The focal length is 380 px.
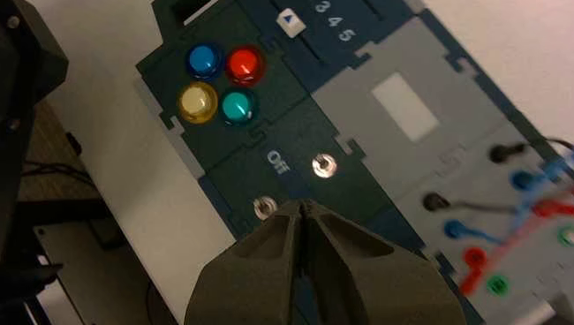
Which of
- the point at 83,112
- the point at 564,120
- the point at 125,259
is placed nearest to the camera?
the point at 564,120

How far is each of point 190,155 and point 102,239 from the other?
0.393 metres

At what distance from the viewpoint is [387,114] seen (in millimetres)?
277

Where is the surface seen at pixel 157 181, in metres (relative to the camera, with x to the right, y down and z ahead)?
(-0.133, 0.019, 0.385)

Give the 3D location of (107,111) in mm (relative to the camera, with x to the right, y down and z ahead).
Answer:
(-194, -55, 399)

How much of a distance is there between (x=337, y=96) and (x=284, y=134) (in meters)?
0.049

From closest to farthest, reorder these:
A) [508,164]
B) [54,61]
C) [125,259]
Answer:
[508,164], [54,61], [125,259]

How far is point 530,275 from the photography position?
0.841 ft

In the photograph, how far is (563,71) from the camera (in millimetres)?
349

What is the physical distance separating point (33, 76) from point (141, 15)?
0.504 feet

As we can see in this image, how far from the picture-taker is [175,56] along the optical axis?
0.301m

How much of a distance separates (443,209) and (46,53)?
0.326 metres

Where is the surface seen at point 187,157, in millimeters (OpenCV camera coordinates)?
(-78, -4, 294)

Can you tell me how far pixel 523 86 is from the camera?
35.2 cm

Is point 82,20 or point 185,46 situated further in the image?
point 82,20

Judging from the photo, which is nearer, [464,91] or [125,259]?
[464,91]

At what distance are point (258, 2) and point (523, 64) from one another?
0.841 ft

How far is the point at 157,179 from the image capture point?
385 mm

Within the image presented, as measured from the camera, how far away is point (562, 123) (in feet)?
1.136

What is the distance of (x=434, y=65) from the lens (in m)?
0.276

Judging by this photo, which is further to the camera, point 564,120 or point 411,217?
point 564,120

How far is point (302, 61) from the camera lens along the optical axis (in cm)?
28.7

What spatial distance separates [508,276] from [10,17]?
42.5 centimetres
